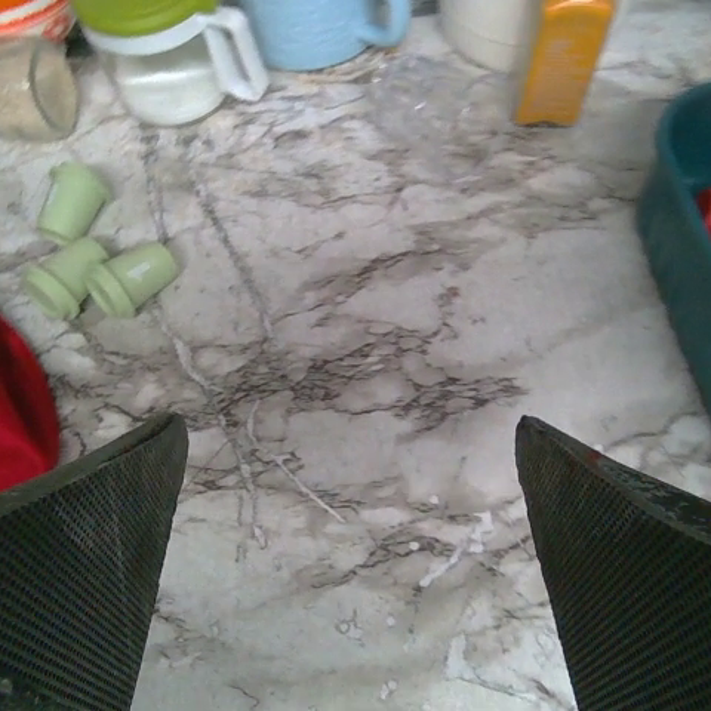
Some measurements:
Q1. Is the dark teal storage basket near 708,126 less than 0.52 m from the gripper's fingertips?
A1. yes

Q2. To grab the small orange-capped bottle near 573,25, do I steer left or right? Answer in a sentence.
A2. Pretty sure it's right.

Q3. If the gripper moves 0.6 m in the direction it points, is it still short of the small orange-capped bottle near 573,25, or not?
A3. no

